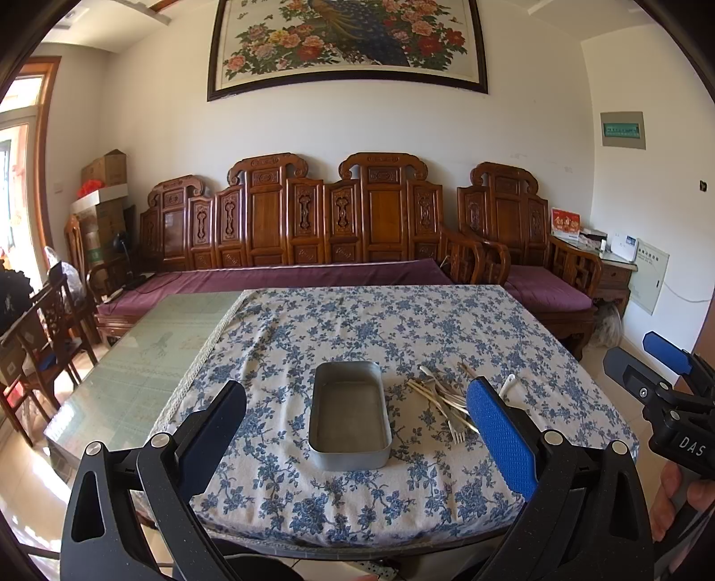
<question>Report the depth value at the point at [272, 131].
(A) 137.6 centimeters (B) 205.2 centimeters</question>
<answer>(A) 137.6 centimeters</answer>
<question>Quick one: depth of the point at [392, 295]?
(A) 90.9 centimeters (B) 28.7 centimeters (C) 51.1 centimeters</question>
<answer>(A) 90.9 centimeters</answer>
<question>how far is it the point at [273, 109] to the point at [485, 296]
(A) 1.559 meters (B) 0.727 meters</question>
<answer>(A) 1.559 meters</answer>
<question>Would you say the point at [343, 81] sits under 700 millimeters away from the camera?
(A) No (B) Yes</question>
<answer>(A) No</answer>
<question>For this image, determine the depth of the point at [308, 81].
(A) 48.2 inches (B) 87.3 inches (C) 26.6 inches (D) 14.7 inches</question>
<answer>(A) 48.2 inches</answer>
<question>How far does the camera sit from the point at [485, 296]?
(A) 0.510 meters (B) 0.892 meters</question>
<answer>(B) 0.892 meters</answer>
